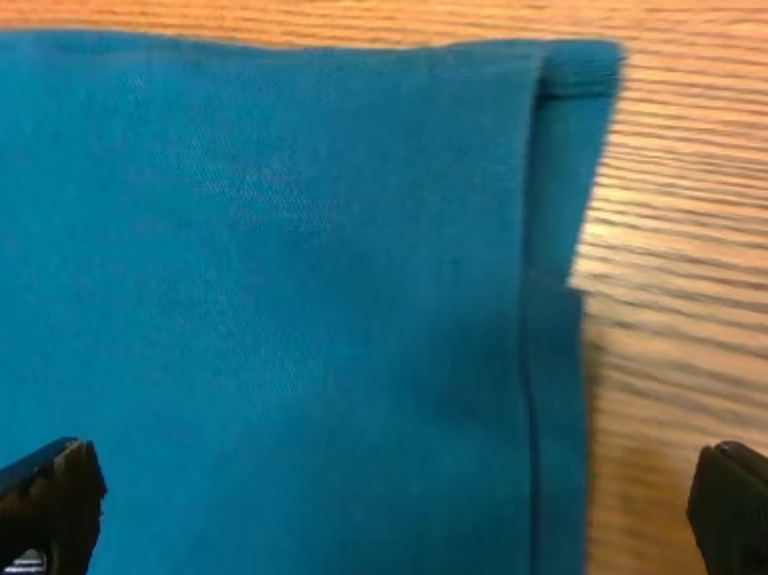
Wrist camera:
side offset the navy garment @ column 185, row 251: Left: 5.7cm
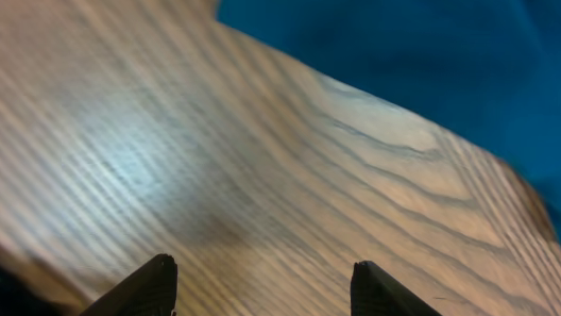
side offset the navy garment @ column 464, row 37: Right: 7.8cm
